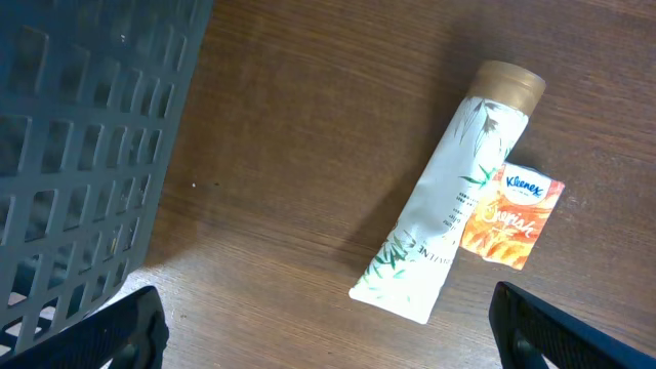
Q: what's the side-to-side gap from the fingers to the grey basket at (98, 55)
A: left 4.7 inches
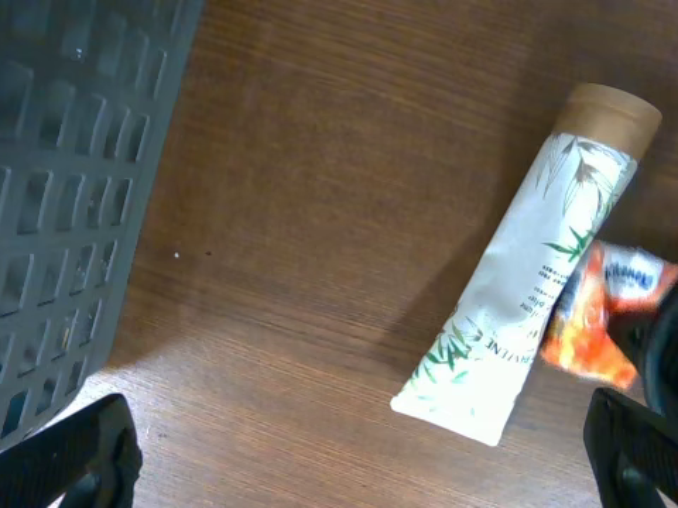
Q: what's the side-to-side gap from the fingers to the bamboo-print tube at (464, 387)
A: right 2.3 inches
